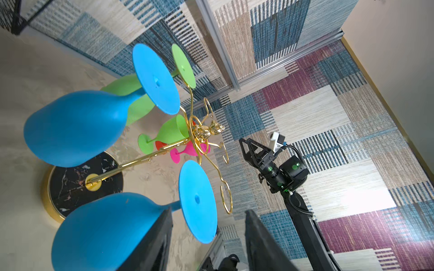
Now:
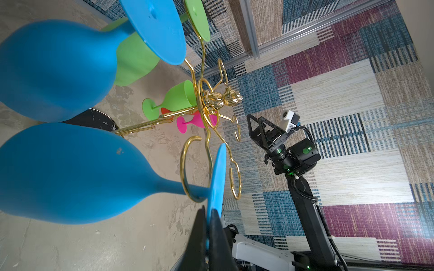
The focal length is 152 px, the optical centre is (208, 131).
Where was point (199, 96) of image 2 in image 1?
[191, 129]
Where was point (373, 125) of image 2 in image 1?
[345, 139]
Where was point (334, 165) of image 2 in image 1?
[321, 179]
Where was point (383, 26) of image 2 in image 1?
[335, 59]
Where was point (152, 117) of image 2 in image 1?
[148, 151]
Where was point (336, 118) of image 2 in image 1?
[314, 136]
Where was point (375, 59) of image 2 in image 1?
[334, 84]
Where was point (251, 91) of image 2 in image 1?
[236, 118]
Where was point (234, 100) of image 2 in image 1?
[219, 130]
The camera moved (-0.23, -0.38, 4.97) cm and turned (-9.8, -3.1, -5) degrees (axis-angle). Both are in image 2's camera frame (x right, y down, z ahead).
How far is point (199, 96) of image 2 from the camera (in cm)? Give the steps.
Match in image 1: (191, 129)
Lens distortion: small
With the camera's turn undone = (191, 129) rotated by (9.8, 3.1, 5) degrees = (200, 102)
Shift in y = 102 − 96 = 6 px, too small to triangulate
Estimated depth ≈ 20.2 cm
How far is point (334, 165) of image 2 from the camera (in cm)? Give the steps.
Match in image 1: (321, 179)
Lens distortion: small
With the camera's turn undone = (321, 179) rotated by (9.8, 3.1, 5) degrees = (325, 163)
Shift in x = 325 − 334 = -9 px, too small to triangulate
Estimated depth ≈ 68.7 cm
